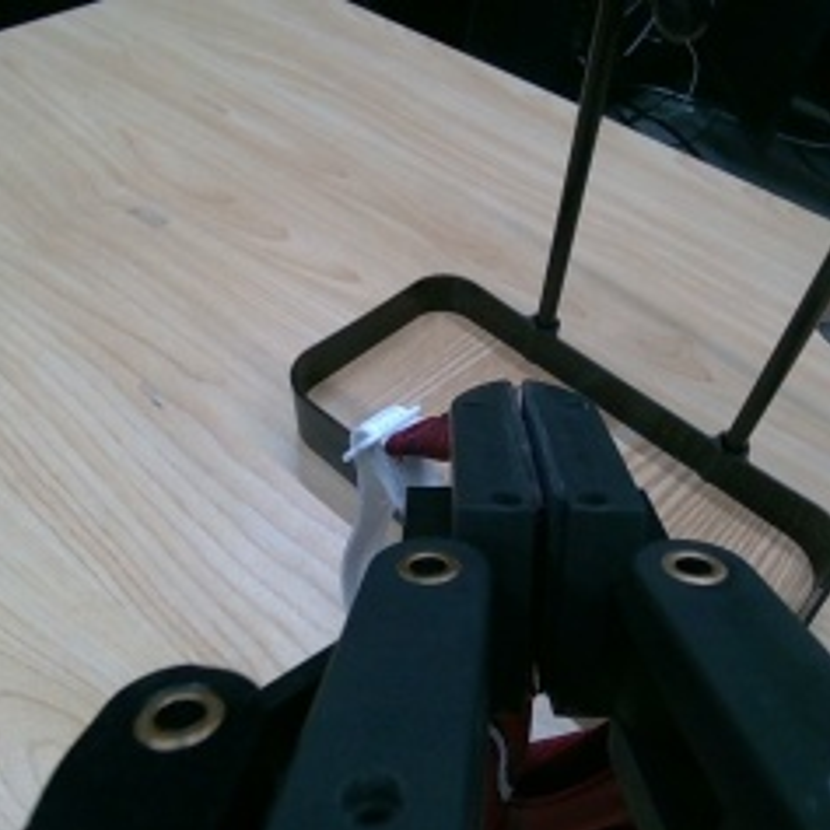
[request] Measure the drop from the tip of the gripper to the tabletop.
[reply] 155 mm
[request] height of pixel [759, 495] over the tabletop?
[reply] 20 mm
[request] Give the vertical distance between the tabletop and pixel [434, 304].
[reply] 17 mm
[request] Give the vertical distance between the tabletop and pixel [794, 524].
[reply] 18 mm
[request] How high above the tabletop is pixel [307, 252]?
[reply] 0 mm
